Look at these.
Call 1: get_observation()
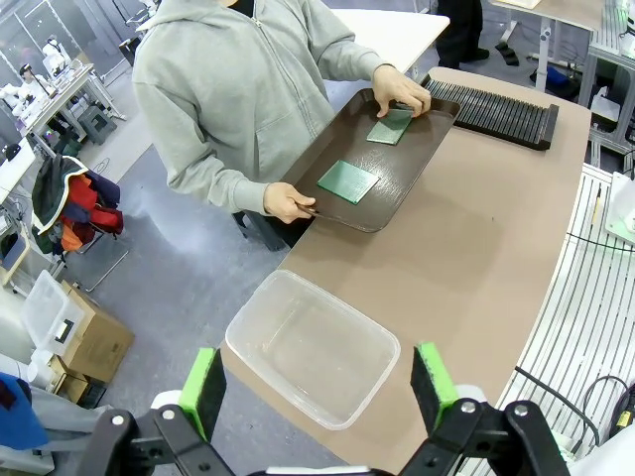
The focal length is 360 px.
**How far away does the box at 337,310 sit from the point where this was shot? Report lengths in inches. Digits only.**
28.8

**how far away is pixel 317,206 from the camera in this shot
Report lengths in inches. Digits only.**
29.3

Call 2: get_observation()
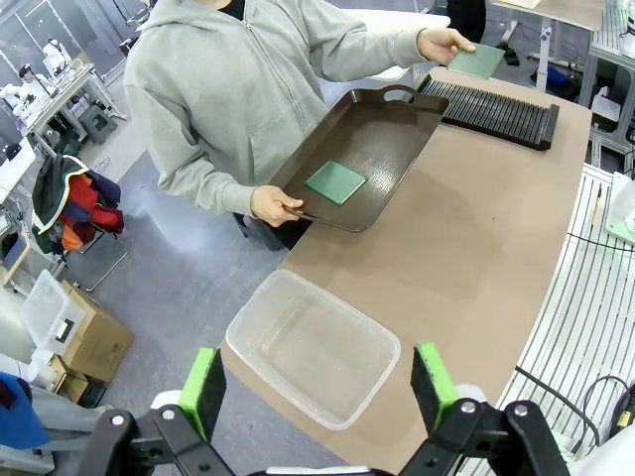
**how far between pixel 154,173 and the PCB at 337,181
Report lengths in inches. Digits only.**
103.4

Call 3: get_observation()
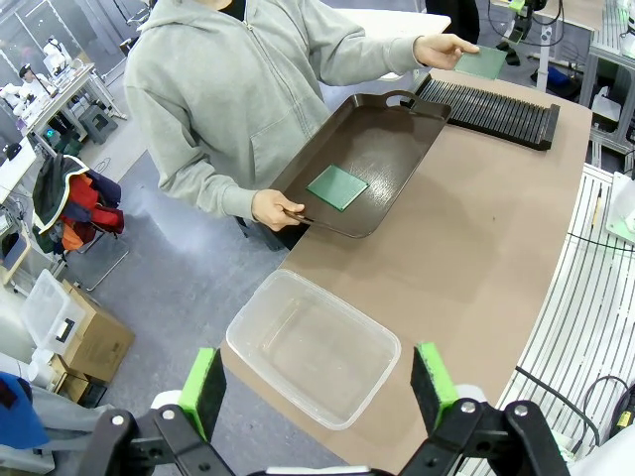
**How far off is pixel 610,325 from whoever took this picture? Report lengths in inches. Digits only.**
26.4

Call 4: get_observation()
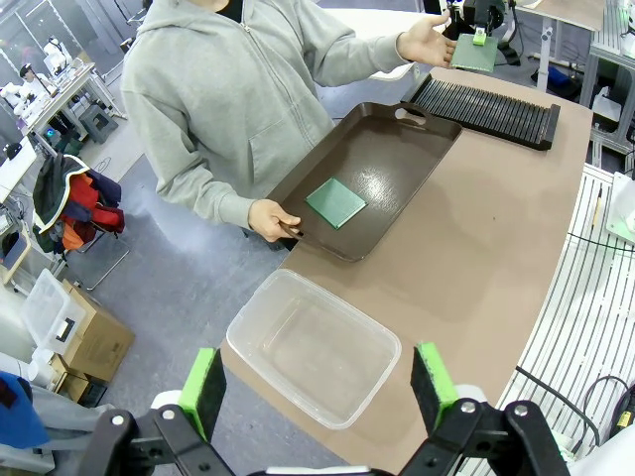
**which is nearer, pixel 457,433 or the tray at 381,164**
pixel 457,433

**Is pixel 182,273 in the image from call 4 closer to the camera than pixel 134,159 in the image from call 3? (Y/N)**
Y

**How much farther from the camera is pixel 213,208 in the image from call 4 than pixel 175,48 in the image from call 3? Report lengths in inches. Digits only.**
6.2

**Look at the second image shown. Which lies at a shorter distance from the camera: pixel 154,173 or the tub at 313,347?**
tub at 313,347

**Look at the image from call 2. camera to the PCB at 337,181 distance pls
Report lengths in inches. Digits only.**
29.9

